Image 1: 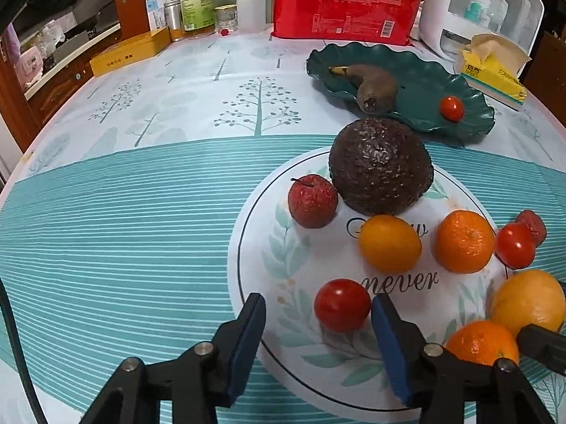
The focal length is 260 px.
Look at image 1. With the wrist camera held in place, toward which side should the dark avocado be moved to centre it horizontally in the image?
left
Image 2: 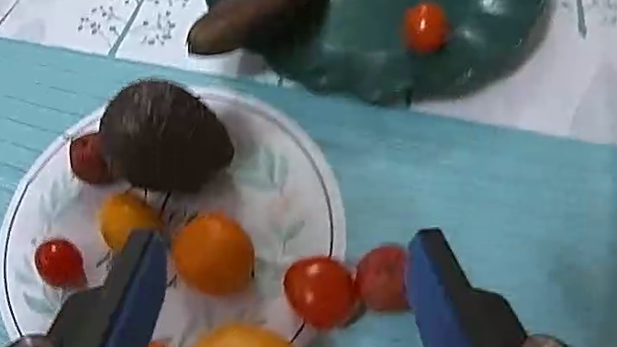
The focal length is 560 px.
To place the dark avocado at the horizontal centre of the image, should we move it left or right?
right
